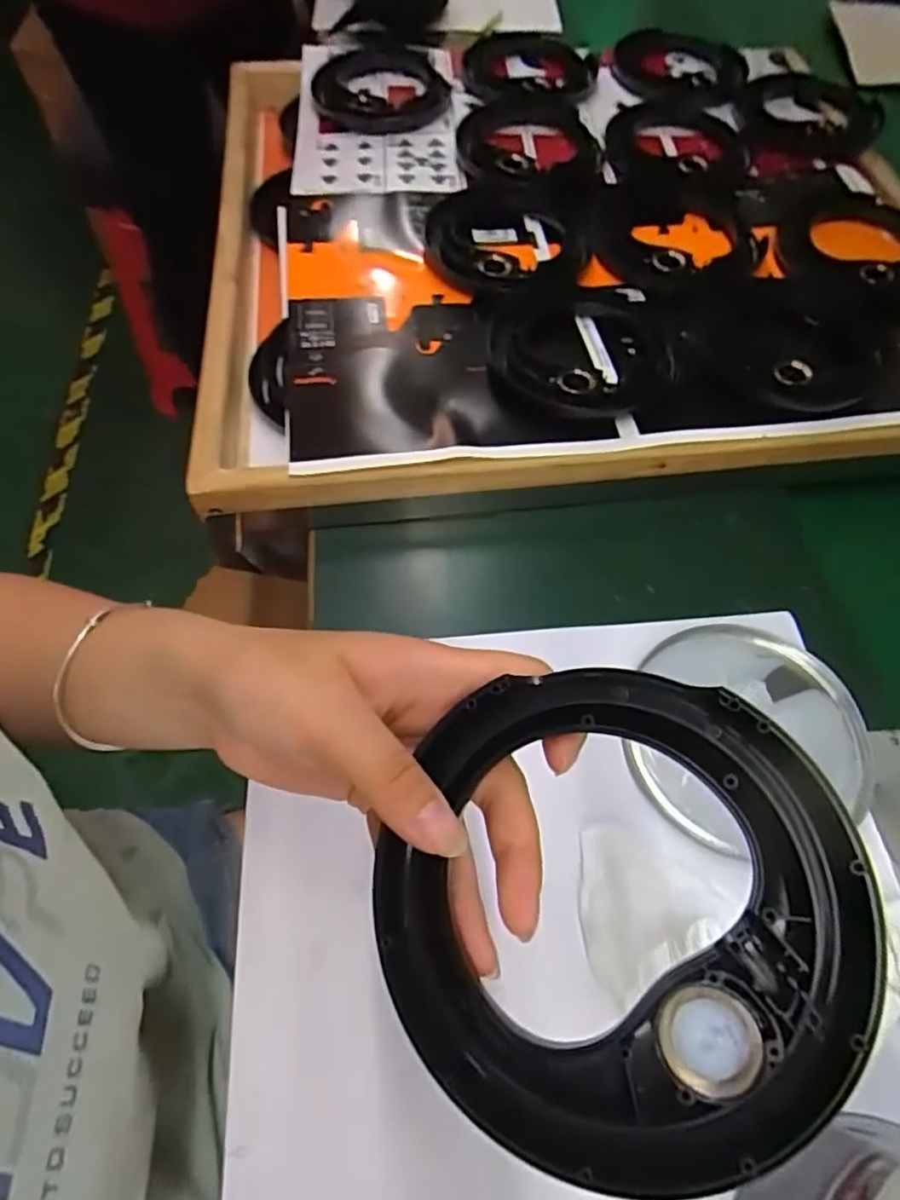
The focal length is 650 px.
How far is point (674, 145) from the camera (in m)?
0.58
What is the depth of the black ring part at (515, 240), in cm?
51.9
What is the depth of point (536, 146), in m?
0.59
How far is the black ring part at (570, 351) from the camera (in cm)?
45.4
